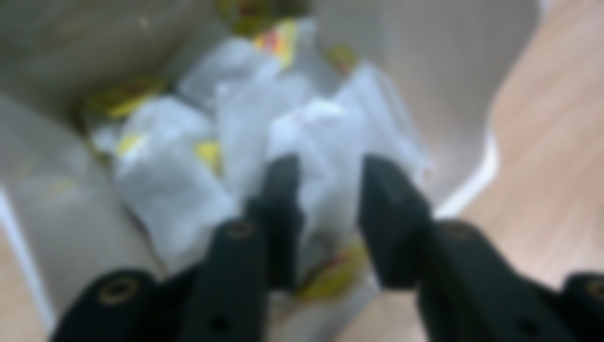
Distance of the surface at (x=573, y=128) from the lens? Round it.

0.19 m

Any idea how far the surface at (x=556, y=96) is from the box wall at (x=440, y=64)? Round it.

0.15 m

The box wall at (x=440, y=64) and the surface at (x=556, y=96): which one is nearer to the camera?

The box wall at (x=440, y=64)

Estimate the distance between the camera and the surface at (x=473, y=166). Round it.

0.13 m

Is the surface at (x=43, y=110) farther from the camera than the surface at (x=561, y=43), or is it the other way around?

The surface at (x=561, y=43)

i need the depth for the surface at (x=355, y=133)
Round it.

0.13 m

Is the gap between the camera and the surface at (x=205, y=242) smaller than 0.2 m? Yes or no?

Yes

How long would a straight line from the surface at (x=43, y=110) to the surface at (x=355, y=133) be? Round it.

0.12 m

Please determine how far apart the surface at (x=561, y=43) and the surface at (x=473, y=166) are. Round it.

0.19 m

